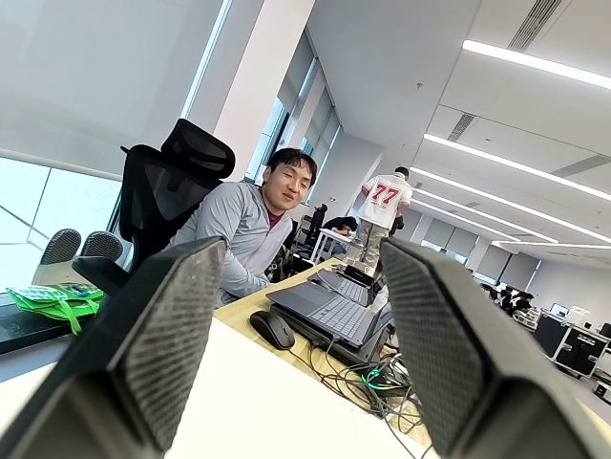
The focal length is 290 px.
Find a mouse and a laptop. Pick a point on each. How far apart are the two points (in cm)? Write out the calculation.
Mouse: at (272, 327), depth ≈ 58.2 cm
Laptop: at (329, 311), depth ≈ 77.9 cm
Gap across the image ≈ 13.5 cm
Depth gap = 77.9 − 58.2 = 19.7 cm
Distance = √(gap across the image² + depth gap²) = √(13.5² + 19.7²) = 23.9 cm
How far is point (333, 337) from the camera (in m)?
0.619
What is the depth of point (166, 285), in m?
0.064
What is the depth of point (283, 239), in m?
1.108
